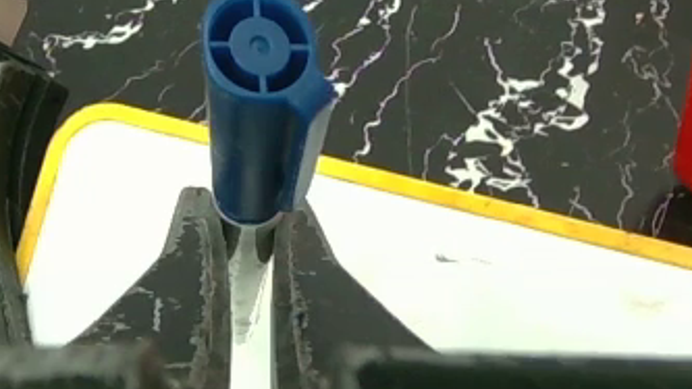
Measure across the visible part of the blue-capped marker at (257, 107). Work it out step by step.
Actual size: about 1.3 cm
Edge pixels: (209, 111), (333, 103)
Size in pixels = sqrt((333 - 209)^2 + (111 - 103)^2) = 124 px
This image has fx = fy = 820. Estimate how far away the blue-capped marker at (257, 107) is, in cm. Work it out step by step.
Depth = focal length * actual size / size in pixels = 820 * 1.3 / 124 = 8.6 cm
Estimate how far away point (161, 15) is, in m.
0.560
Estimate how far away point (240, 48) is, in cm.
7.8
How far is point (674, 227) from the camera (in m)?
0.410
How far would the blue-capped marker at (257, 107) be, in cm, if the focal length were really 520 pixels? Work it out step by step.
Depth = focal length * actual size / size in pixels = 520 * 1.3 / 124 = 5.5 cm
